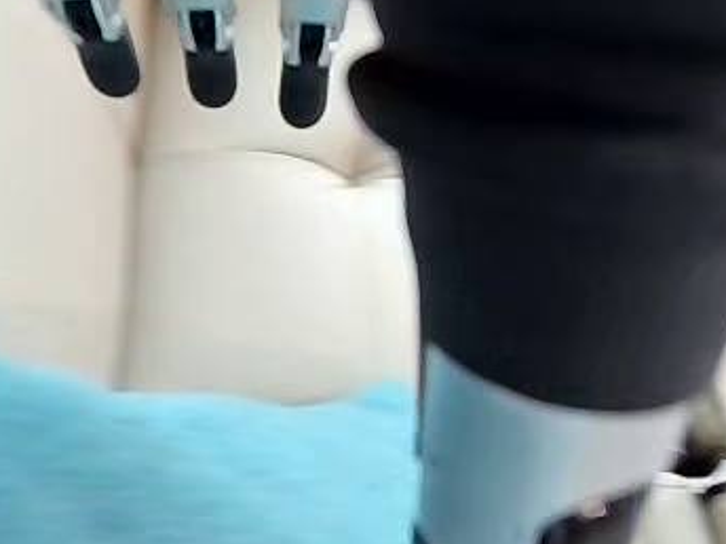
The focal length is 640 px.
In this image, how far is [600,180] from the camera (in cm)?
5.1

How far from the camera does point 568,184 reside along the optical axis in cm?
5.1

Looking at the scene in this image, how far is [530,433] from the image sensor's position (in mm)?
67

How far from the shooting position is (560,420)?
0.215ft

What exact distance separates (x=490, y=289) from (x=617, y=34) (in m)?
0.024

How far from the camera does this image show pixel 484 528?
7.5 centimetres

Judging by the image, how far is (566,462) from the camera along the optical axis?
0.069 m

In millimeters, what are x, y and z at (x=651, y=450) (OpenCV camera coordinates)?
(30, 18, 71)

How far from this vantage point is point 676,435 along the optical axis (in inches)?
2.87

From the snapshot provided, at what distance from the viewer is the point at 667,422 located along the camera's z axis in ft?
0.228

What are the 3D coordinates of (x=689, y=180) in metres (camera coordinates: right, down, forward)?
(0.024, -0.007, 0.050)

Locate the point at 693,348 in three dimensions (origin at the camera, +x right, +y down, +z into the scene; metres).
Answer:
(0.030, 0.007, 0.062)

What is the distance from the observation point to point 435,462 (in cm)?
7.6
